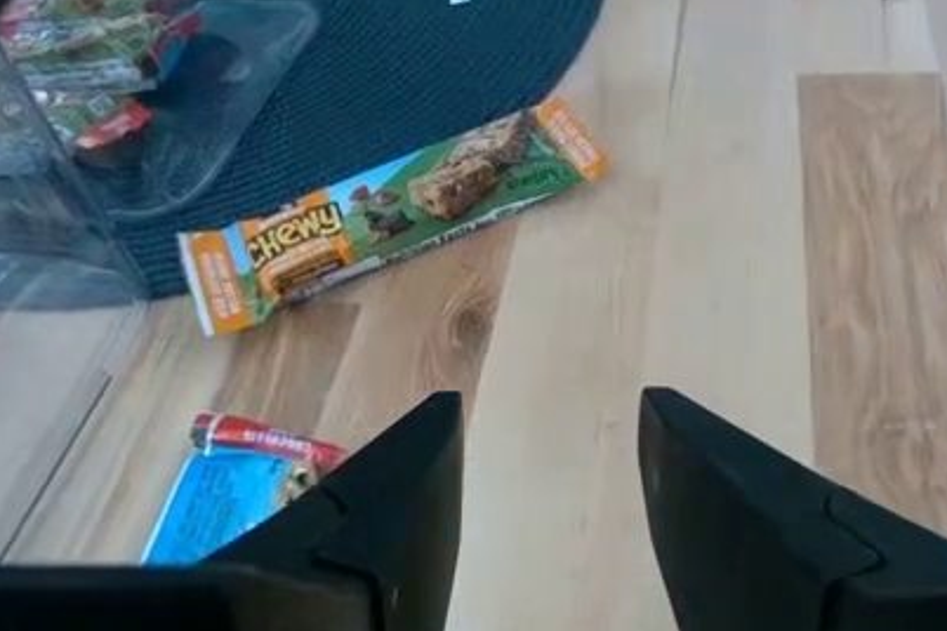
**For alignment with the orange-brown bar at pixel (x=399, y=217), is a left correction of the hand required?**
yes

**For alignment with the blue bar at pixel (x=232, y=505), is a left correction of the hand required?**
yes

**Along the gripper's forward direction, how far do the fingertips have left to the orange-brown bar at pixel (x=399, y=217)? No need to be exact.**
roughly 14cm

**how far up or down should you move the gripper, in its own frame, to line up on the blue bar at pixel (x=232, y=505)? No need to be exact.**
6cm down

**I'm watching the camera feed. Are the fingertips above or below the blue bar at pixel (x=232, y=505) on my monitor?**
above

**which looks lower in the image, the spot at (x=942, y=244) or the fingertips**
the fingertips

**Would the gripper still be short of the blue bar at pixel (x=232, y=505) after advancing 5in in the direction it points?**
no

